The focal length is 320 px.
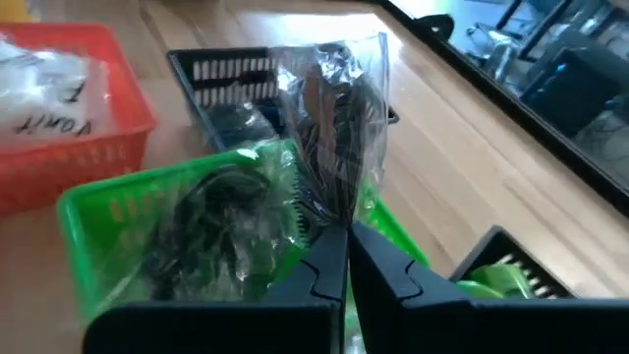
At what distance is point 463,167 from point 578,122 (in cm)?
269.1

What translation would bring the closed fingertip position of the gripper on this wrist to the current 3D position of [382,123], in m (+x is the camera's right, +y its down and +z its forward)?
(0.011, -0.037, 0.002)

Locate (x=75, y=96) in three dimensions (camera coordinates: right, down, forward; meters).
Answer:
(-0.146, -0.048, 0.188)

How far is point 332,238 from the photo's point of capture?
0.09 m

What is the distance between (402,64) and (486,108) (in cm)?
13.5

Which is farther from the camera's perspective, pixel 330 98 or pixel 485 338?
pixel 330 98

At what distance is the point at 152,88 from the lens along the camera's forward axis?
281 millimetres

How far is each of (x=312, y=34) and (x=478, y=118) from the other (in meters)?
0.25

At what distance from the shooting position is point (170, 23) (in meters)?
0.35

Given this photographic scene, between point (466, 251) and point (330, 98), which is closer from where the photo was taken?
point (330, 98)

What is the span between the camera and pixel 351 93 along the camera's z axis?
0.11 meters

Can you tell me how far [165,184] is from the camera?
16.7 cm

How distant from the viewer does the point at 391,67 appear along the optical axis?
447mm

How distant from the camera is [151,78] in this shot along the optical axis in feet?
0.95

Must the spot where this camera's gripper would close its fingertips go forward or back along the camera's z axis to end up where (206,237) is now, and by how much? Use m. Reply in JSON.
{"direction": "forward", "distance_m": 0.049}

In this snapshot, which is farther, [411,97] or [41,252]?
[411,97]

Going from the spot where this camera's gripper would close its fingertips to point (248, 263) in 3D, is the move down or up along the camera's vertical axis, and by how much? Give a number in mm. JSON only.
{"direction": "down", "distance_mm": 25}

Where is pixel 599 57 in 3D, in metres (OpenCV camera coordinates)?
(1.971, -0.847, 2.229)

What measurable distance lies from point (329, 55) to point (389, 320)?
0.09 metres

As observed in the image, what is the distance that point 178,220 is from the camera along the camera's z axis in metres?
0.16

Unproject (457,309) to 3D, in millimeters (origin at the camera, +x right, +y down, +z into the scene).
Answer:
(17, 16, 38)

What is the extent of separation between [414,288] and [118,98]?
0.738 ft

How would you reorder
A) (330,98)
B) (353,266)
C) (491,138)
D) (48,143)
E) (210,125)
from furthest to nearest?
(491,138) → (210,125) → (48,143) → (330,98) → (353,266)

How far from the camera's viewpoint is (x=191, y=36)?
34.8 centimetres

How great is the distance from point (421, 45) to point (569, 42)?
2669mm

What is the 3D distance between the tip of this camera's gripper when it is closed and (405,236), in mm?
85

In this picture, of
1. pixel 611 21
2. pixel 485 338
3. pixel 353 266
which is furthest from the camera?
pixel 611 21
